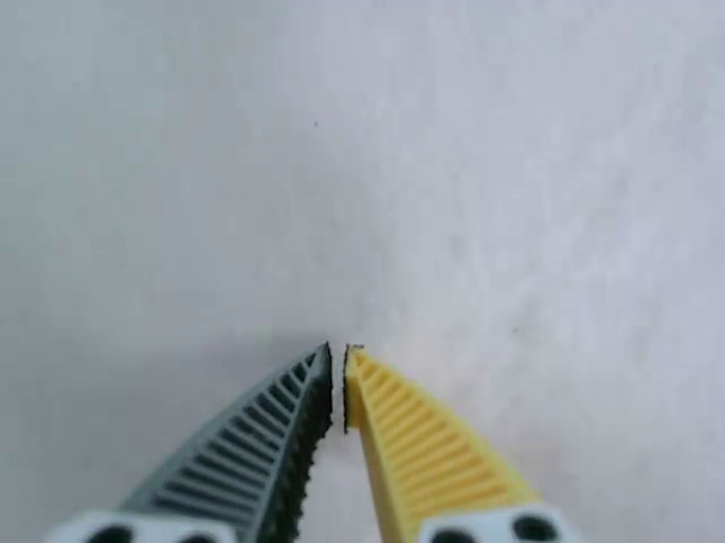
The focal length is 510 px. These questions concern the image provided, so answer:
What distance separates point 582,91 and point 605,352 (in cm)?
6.5

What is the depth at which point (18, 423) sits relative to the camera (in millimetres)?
158

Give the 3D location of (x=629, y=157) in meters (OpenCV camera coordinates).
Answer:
(0.066, -0.026, 0.124)

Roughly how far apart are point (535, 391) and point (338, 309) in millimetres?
56

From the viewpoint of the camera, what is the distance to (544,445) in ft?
0.454

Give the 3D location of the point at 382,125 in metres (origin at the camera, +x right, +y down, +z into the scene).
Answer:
(0.008, -0.036, 0.131)

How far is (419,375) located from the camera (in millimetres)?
138

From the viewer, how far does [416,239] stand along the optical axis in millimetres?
134

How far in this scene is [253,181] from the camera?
0.140 metres

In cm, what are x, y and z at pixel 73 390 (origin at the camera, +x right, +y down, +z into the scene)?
(-8.4, 3.8, 15.5)

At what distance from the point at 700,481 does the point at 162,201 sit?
6.41 inches

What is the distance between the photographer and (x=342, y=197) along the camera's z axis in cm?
13.6

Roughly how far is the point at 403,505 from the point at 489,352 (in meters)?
0.061

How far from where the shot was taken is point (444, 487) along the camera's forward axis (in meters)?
0.085

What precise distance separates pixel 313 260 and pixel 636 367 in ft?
0.287

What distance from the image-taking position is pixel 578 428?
5.31 inches

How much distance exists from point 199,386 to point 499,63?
11.9cm

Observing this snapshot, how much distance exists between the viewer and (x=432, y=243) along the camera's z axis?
0.133m
